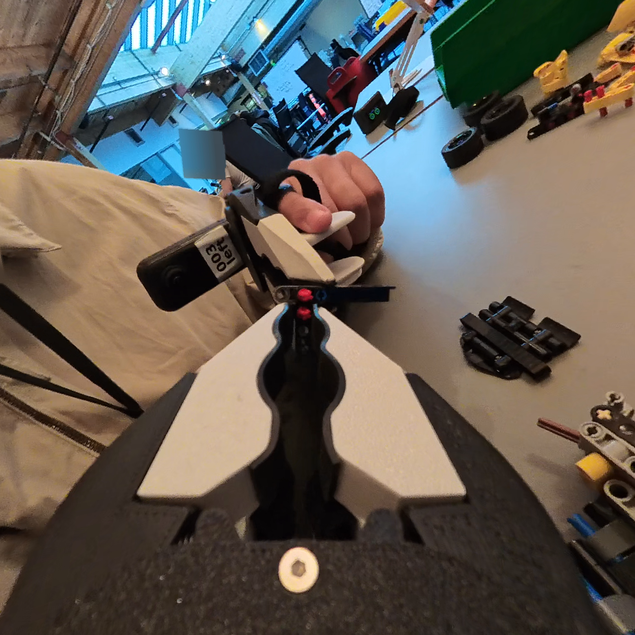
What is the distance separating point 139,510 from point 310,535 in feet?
0.53

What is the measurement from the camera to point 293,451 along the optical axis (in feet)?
0.74

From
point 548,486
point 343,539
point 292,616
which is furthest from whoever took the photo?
point 343,539

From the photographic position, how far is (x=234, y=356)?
0.330ft

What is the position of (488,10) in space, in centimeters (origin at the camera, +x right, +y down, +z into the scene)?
(19.8, -35.4, 42.6)

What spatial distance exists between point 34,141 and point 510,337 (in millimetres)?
7104

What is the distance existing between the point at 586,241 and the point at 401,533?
9.76 inches

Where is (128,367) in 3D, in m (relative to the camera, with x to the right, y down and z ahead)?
(-0.177, 0.049, 0.296)

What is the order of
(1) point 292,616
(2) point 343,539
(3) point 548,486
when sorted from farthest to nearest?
1. (2) point 343,539
2. (3) point 548,486
3. (1) point 292,616

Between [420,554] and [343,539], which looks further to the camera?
[343,539]

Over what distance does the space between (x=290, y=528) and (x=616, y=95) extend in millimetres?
415

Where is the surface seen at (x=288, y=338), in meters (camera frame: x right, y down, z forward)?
(-0.012, 0.009, 0.127)

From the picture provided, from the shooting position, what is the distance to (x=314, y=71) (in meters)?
3.04

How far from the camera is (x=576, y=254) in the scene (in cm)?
22.3

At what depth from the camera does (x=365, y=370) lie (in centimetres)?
9.5

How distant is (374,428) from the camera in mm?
76

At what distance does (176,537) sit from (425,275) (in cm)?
29.4

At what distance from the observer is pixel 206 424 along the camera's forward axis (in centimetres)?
7.6

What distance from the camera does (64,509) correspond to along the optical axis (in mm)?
57

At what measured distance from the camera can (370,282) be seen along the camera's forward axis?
0.36m

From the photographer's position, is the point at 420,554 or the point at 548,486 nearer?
the point at 420,554

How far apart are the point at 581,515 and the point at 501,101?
0.46 meters
